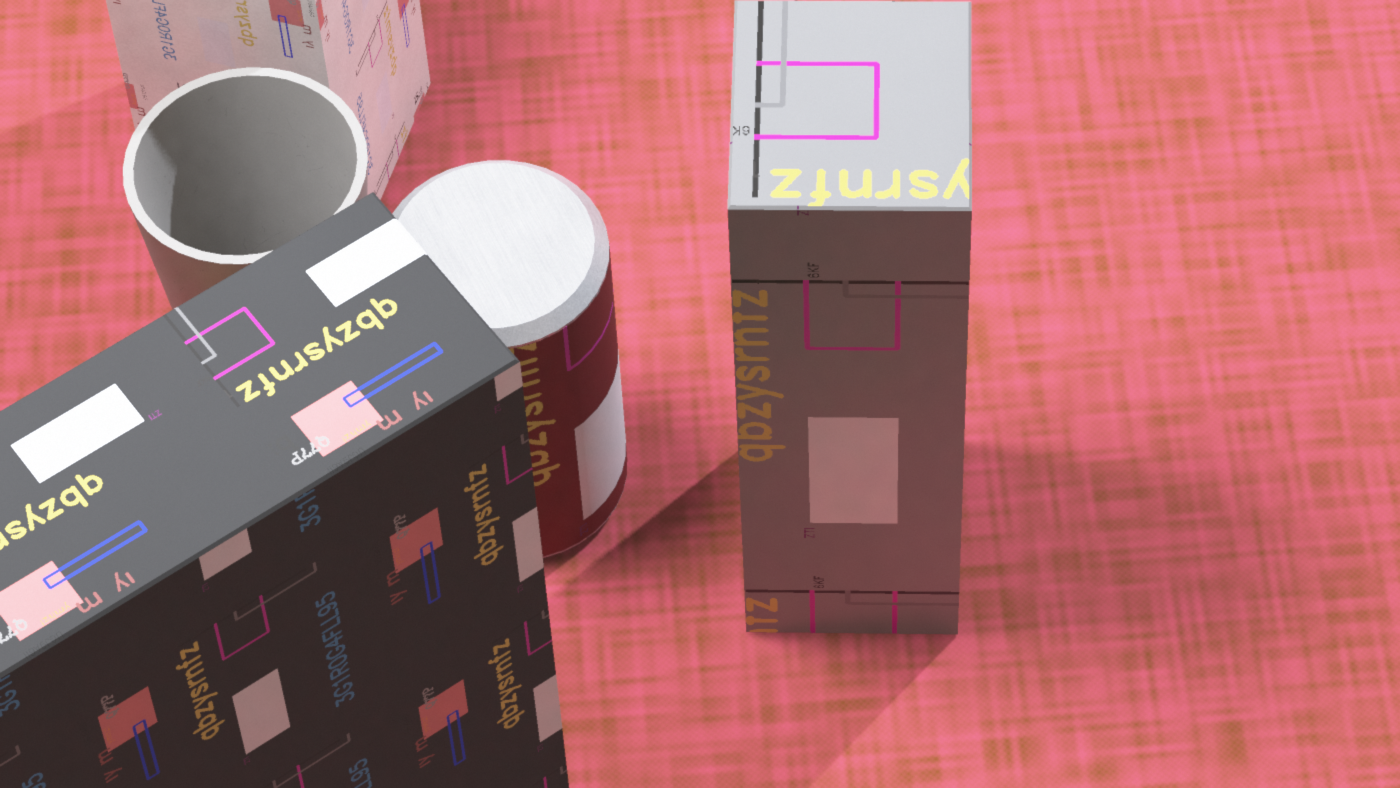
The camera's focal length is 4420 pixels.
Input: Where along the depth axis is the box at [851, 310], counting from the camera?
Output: 3.9 ft.
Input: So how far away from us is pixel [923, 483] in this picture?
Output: 4.1 ft.
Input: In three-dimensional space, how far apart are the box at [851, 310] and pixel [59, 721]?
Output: 0.9 ft.
